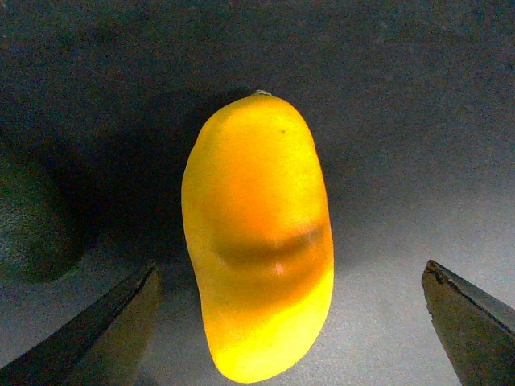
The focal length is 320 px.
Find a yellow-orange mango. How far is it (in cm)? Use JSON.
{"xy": [257, 242], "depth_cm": 11.0}
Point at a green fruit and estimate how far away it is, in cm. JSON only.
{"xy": [28, 218], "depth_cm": 12.0}
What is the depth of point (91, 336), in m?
0.068
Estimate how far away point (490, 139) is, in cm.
17.6
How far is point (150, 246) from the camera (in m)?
0.157
